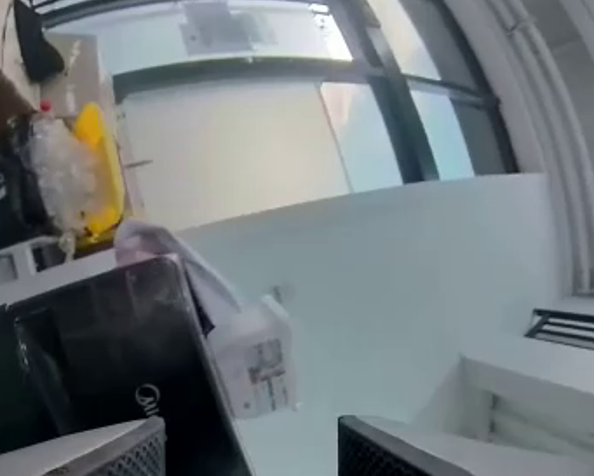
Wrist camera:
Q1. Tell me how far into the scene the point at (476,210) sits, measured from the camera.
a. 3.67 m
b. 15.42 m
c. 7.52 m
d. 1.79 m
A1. d

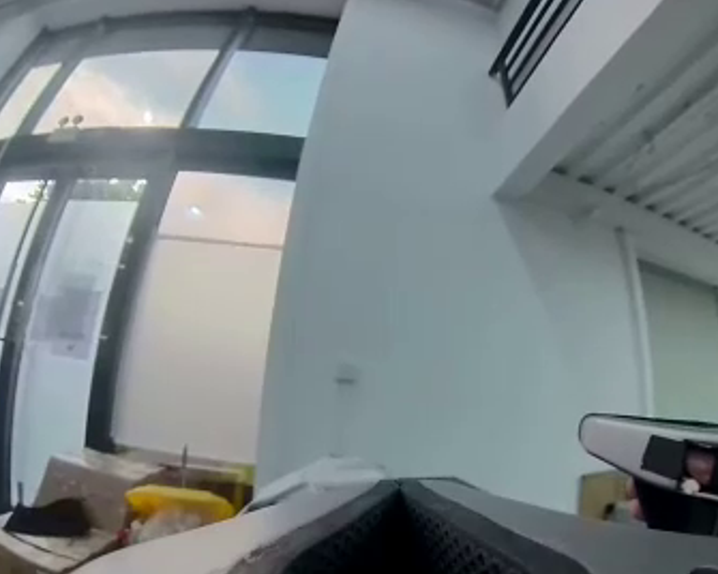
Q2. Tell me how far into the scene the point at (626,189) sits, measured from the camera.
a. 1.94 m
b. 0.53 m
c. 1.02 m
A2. a

